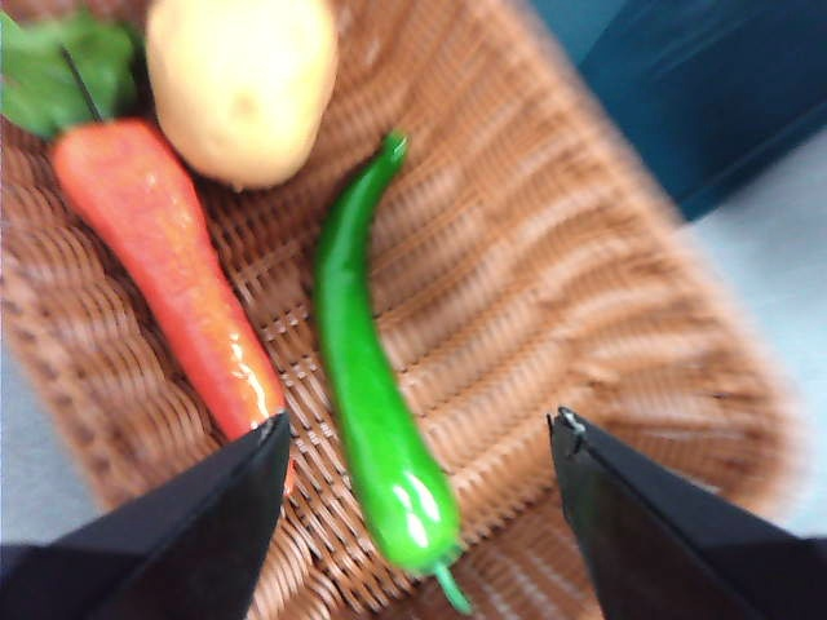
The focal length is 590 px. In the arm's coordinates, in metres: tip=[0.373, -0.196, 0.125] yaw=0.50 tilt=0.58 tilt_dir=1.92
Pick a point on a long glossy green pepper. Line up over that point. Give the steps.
Long glossy green pepper: pixel (375, 386)
Going straight down, the gripper lands at: (405, 431)
Error right in the image ≈ -0.010 m
Error up in the image ≈ 0.016 m
Image right, in the arm's axes = (cos(yaw), sin(yaw)) = (cos(0.50), sin(0.50)) = (0.878, 0.479)
Image up, in the arm's axes = (-sin(yaw), cos(yaw)) = (-0.479, 0.878)
Move = error right × image right + error up × image up = -0.010 × (0.878, 0.479) + 0.016 × (-0.479, 0.878) = (-0.016, 0.009) m
New position = tip + move = (0.373, -0.196) + (-0.016, 0.009) = (0.357, -0.187) m
Length of the move = √((-0.016)² + 0.009²) = 0.018 m
Already lined up (within 0.02 m)? 0.018 < 0.02, so yes
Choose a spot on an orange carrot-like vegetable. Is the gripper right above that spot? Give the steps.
Orange carrot-like vegetable: pixel (167, 258)
Going straight down, the gripper lands at: (405, 431)
Error right in the image ≈ -0.080 m
Error up in the image ≈ 0.058 m
Image right, in the arm's axes = (cos(yaw), sin(yaw)) = (cos(0.50), sin(0.50)) = (0.878, 0.479)
Image up, in the arm's axes = (-sin(yaw), cos(yaw)) = (-0.479, 0.878)
Move = error right × image right + error up × image up = -0.080 × (0.878, 0.479) + 0.058 × (-0.479, 0.878) = (-0.098, 0.013) m
New position = tip + move = (0.373, -0.196) + (-0.098, 0.013) = (0.275, -0.183) m
Length of the move = √((-0.098)² + 0.013²) = 0.099 m
Lined up (within 0.02 m)? 0.099 ≥ 0.02, so no
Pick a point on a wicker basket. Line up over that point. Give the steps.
Wicker basket: pixel (580, 324)
Going straight down, the gripper lands at: (405, 431)
Error right in the image ≈ 0.076 m
Error up in the image ≈ 0.044 m
Image right, in the arm's axes = (cos(yaw), sin(yaw)) = (cos(0.50), sin(0.50)) = (0.878, 0.479)
Image up, in the arm's axes = (-sin(yaw), cos(yaw)) = (-0.479, 0.878)
Move = error right × image right + error up × image up = 0.076 × (0.878, 0.479) + 0.044 × (-0.479, 0.878) = (0.046, 0.075) m
New position = tip + move = (0.373, -0.196) + (0.046, 0.075) = (0.419, -0.121) m
Length of the move = √(0.046² + 0.075²) = 0.088 m
Already lined up (within 0.02 m)? 0.088 ≥ 0.02, so no
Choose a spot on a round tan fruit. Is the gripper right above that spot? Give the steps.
Round tan fruit: pixel (246, 84)
Going straight down, the gripper lands at: (405, 431)
Error right in the image ≈ -0.052 m
Error up in the image ≈ 0.111 m
Image right, in the arm's axes = (cos(yaw), sin(yaw)) = (cos(0.50), sin(0.50)) = (0.878, 0.479)
Image up, in the arm's axes = (-sin(yaw), cos(yaw)) = (-0.479, 0.878)
Move = error right × image right + error up × image up = -0.052 × (0.878, 0.479) + 0.111 × (-0.479, 0.878) = (-0.099, 0.073) m
New position = tip + move = (0.373, -0.196) + (-0.099, 0.073) = (0.274, -0.123) m
Length of the move = √((-0.099)² + 0.073²) = 0.123 m
Lined up (within 0.02 m)? 0.123 ≥ 0.02, so no
